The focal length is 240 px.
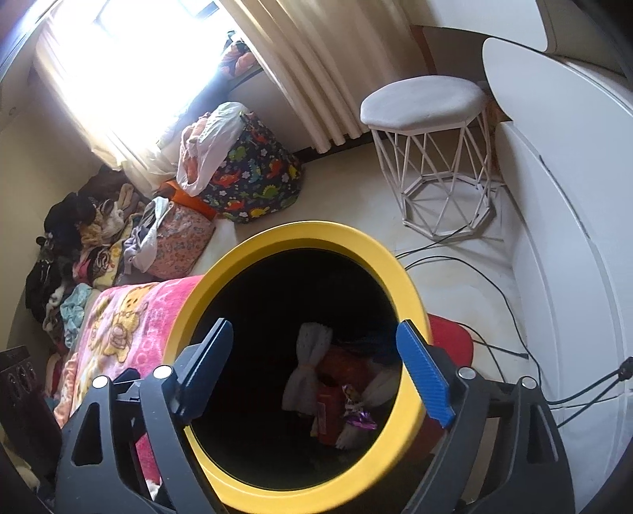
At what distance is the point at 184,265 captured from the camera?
1353mm

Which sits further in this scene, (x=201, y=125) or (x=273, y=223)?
(x=273, y=223)

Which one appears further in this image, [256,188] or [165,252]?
[165,252]

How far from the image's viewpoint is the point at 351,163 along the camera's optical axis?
1.174 m

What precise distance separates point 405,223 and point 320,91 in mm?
699

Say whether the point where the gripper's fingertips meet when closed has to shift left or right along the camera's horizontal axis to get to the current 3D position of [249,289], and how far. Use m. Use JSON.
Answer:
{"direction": "left", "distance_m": 0.078}

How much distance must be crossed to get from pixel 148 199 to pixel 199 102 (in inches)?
34.69

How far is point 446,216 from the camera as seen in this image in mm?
735

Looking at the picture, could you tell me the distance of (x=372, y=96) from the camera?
0.575 m

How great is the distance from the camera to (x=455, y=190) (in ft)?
2.548

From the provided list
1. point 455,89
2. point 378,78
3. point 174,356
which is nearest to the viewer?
point 174,356

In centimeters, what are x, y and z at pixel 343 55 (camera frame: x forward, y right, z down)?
(76.1, 12.2, -87.2)

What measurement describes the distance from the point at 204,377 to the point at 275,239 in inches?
7.21

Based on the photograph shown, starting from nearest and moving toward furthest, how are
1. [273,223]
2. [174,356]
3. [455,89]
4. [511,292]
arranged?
[174,356] < [455,89] < [511,292] < [273,223]

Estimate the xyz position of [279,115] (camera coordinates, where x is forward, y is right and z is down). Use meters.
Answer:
(1.107, -0.188, -0.755)

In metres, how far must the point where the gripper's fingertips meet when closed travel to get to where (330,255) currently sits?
0.107

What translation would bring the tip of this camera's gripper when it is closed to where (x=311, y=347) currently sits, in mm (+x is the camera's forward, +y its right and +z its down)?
(205, -7, 90)

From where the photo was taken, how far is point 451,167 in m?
0.818

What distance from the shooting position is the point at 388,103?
501 millimetres

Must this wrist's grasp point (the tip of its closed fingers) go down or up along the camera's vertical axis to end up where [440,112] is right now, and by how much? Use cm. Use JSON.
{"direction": "up", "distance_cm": 34.3}

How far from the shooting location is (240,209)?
118.3cm

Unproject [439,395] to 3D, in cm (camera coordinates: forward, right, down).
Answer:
(6.5, 4.2, 4.6)

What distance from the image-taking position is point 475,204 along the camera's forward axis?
706mm

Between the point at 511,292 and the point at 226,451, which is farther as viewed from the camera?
the point at 511,292

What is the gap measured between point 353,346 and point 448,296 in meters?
0.430

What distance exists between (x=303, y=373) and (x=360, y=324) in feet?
0.380

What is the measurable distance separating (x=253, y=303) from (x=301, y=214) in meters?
0.895
